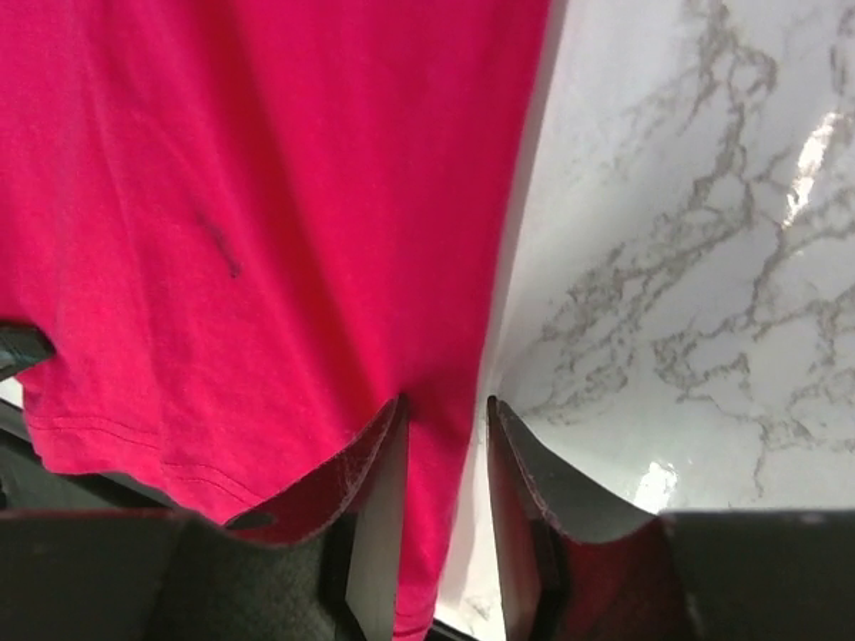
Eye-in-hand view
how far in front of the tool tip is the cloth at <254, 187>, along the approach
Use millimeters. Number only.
44

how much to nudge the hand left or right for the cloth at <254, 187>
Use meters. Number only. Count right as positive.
-0.050

